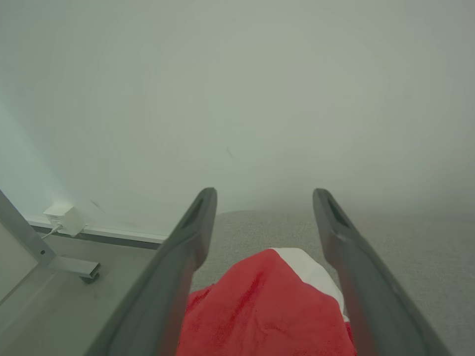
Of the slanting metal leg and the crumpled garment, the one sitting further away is the slanting metal leg.
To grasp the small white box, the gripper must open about 9 centimeters.
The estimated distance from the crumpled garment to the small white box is 75 centimeters.
